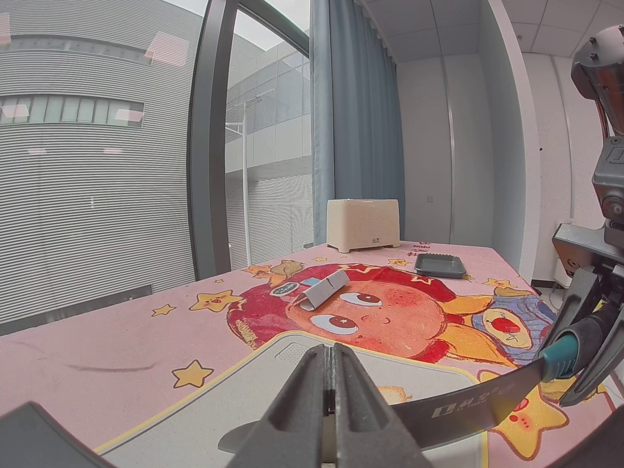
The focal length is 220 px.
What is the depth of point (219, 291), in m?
0.347
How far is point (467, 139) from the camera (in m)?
2.136
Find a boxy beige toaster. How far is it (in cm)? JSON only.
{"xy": [357, 222], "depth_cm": 64.9}
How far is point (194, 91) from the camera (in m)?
0.680
